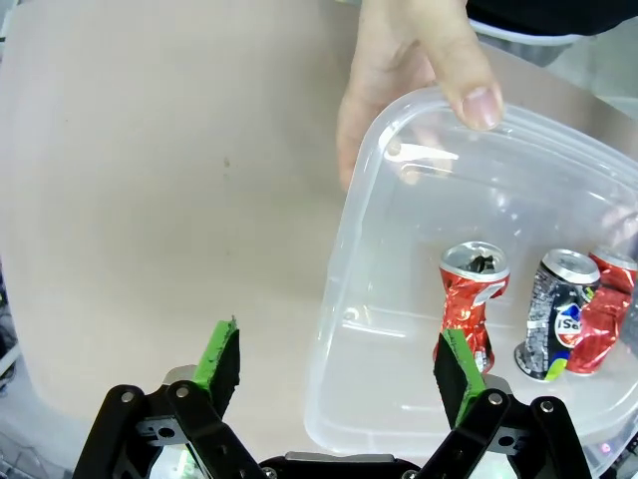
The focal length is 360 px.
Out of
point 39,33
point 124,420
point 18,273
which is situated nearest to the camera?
point 124,420

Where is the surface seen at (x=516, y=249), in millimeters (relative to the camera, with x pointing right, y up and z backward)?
(204, -5, -335)

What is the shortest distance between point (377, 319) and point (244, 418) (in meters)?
0.231

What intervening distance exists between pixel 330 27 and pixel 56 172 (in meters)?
0.327

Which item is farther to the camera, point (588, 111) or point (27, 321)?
point (27, 321)

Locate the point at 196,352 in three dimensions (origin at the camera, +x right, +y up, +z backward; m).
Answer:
(-0.145, -0.128, -0.400)

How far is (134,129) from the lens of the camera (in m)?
0.315

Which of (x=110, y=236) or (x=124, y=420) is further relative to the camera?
(x=110, y=236)

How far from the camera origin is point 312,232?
35.6cm

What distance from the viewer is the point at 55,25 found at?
26.7 cm

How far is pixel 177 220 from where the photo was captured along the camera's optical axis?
0.347 m

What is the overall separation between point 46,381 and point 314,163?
0.518m

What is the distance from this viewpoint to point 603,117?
0.316 metres

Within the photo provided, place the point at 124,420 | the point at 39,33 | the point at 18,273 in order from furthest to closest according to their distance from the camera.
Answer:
the point at 18,273, the point at 39,33, the point at 124,420

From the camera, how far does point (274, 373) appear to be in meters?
0.411

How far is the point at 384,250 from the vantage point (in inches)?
13.74

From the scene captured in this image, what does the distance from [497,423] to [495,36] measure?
1.194 ft

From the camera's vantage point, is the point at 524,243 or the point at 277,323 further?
the point at 277,323

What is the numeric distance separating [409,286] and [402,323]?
0.138ft

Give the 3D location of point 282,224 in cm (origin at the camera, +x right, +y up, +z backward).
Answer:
(-3.5, 2.0, -35.2)

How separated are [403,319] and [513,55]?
1.003ft

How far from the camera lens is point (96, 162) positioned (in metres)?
0.323

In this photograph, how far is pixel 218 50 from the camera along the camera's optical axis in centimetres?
29.4
